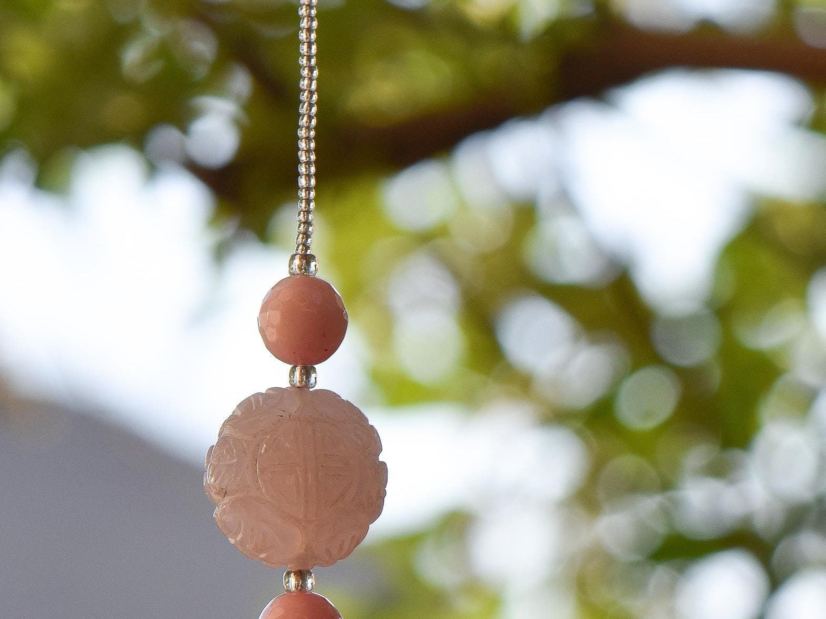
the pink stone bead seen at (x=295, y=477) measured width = 2.1 centimetres.
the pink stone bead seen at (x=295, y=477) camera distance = 22.4 centimetres.
